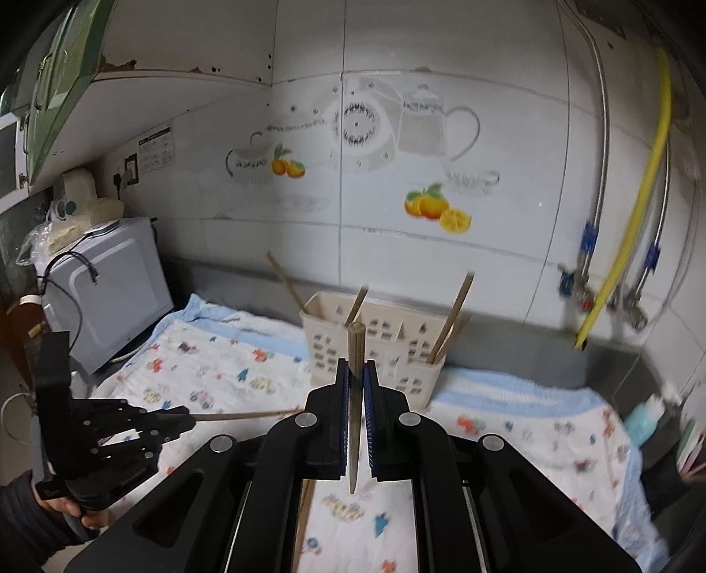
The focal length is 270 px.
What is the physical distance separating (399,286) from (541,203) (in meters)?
0.268

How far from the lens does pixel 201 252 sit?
568mm

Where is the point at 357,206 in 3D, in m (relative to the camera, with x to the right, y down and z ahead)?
(0.008, -0.145, 0.403)

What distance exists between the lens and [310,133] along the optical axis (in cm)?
36.2

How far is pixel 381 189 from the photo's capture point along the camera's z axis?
378 mm

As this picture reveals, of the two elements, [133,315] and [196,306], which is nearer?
[133,315]

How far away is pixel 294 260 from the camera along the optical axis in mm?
494

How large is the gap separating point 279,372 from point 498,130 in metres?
0.513

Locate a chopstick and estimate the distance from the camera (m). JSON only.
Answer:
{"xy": [355, 353], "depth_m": 0.114}

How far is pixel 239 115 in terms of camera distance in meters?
0.374

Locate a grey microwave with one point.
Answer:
(110,291)

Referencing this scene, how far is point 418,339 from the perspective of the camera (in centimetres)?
37.9

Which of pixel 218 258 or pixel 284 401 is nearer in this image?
pixel 284 401

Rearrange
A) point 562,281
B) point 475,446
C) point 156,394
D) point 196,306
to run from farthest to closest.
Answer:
1. point 196,306
2. point 156,394
3. point 562,281
4. point 475,446

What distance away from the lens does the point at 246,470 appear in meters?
0.067

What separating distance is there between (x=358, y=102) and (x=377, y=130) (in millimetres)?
53

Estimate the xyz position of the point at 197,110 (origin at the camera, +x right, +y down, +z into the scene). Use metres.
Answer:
(-0.313, -0.383, 0.383)

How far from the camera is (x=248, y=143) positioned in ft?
1.309

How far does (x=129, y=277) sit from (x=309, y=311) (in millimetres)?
435
